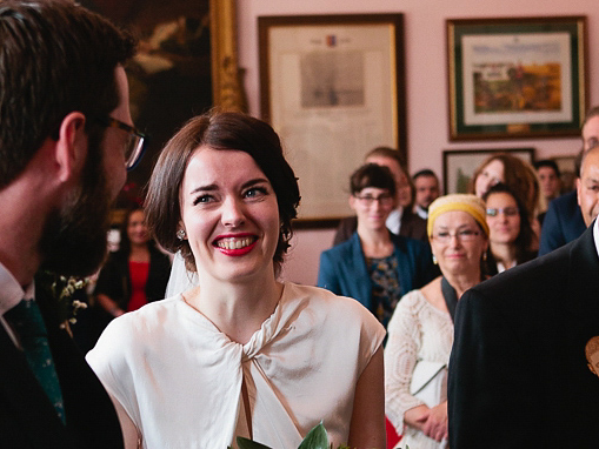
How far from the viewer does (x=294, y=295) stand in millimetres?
2582

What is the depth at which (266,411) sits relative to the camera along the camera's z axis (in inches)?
94.9

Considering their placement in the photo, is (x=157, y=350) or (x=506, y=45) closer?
(x=157, y=350)

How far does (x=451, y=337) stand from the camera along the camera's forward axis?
4.64 metres

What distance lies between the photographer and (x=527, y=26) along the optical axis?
11113 millimetres

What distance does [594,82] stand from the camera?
11299mm

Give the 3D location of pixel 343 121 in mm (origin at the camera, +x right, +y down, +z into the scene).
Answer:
(388, -923, 10872)

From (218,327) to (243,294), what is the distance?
0.29 ft

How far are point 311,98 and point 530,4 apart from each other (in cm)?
221

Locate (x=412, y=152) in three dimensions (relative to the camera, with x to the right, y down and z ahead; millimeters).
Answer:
(1024, -654, 11015)

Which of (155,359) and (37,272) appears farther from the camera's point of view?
(155,359)

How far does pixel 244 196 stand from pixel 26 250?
1.02 m

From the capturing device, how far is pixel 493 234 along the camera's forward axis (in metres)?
5.94

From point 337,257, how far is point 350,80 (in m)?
4.64

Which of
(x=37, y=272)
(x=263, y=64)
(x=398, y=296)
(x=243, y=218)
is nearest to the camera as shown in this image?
(x=37, y=272)

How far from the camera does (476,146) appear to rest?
11046 millimetres

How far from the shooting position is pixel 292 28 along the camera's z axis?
1078 centimetres

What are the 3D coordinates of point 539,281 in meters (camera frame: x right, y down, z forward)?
(0.44, 0.11, 2.22)

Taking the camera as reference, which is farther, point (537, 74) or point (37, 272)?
point (537, 74)

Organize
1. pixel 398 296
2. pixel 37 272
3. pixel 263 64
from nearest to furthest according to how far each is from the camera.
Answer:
pixel 37 272 → pixel 398 296 → pixel 263 64

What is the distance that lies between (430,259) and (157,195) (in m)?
4.12

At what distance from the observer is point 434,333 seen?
4.65m

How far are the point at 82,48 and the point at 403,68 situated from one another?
962 cm
